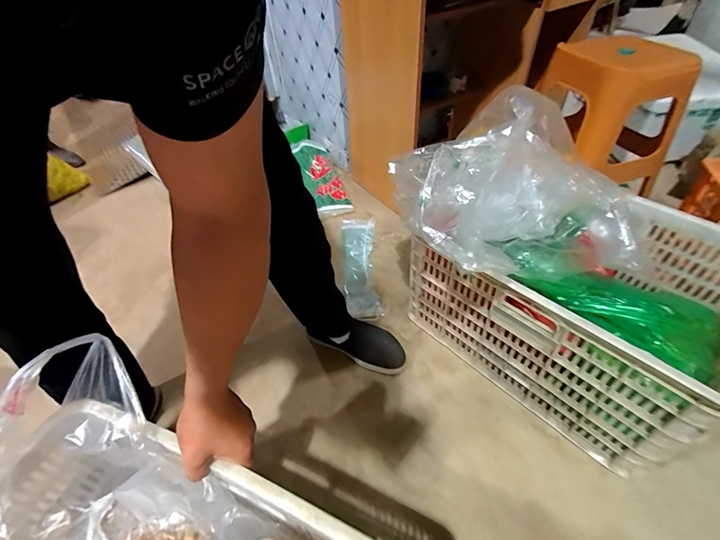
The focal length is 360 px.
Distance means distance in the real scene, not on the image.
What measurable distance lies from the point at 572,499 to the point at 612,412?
0.603ft

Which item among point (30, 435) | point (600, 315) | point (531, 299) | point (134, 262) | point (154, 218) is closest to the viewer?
point (30, 435)

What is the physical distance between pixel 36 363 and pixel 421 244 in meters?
0.63

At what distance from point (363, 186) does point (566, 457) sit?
40.19 inches

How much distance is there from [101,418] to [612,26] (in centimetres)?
194.1

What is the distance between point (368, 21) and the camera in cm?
94.0

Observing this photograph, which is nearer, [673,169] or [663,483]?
[663,483]

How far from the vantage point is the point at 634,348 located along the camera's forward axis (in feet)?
1.69

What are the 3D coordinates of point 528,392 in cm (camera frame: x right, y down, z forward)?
(36.2, 26.2, 77.1)

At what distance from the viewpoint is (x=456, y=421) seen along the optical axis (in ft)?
2.49

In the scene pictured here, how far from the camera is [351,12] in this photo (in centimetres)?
99.1

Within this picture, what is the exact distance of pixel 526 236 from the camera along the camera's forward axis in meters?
0.63

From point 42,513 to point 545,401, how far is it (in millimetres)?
839

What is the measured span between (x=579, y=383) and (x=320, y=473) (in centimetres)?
50.9

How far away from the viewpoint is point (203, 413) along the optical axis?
408 millimetres

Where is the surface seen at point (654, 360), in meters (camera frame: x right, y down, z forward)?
(0.412, 0.126, 0.503)

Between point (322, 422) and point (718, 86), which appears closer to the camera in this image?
point (322, 422)

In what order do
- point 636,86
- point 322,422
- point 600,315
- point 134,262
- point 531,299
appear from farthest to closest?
point 134,262 → point 636,86 → point 322,422 → point 600,315 → point 531,299

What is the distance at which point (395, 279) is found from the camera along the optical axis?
41.19 inches

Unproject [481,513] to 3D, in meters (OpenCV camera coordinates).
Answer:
(0.218, 0.440, 0.648)

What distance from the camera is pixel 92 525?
0.49 metres

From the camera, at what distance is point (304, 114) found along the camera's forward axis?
1.45 m

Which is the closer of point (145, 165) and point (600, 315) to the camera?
point (600, 315)
